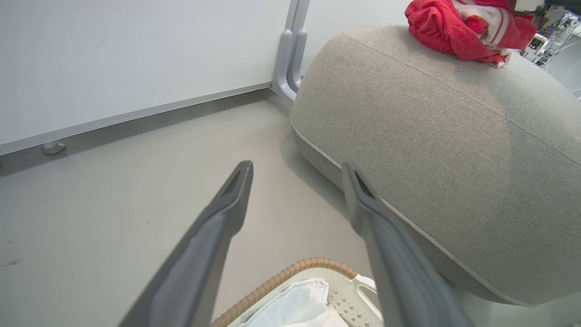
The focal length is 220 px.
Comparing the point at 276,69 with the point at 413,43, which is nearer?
the point at 413,43

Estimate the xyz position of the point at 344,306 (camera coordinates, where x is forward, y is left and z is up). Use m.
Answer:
(0.291, -0.071, -0.200)

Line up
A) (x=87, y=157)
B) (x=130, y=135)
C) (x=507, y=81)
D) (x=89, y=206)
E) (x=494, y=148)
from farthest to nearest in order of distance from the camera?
(x=130, y=135)
(x=87, y=157)
(x=89, y=206)
(x=507, y=81)
(x=494, y=148)

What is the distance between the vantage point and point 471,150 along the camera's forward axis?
29.7 cm

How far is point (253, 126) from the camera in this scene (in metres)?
0.65

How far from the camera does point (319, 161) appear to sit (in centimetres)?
48.7

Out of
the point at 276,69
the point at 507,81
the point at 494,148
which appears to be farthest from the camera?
the point at 276,69

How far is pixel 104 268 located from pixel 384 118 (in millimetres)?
488

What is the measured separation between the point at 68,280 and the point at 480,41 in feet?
2.25

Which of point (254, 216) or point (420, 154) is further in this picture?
point (254, 216)

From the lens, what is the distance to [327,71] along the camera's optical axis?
1.316ft

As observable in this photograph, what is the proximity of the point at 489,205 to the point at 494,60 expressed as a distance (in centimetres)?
23.5

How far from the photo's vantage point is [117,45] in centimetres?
36.6

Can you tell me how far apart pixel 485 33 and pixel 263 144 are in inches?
19.20

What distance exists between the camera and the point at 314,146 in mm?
471

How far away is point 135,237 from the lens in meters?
0.36

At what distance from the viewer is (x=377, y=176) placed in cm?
39.7

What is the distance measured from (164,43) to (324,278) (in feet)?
1.61

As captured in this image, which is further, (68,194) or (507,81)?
(68,194)

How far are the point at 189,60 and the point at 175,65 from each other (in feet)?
0.11

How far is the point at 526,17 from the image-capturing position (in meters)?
0.30

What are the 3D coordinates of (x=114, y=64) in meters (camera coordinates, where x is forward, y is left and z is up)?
(0.379, 0.311, 0.163)

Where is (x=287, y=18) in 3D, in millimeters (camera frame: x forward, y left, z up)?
(600, 9, 378)
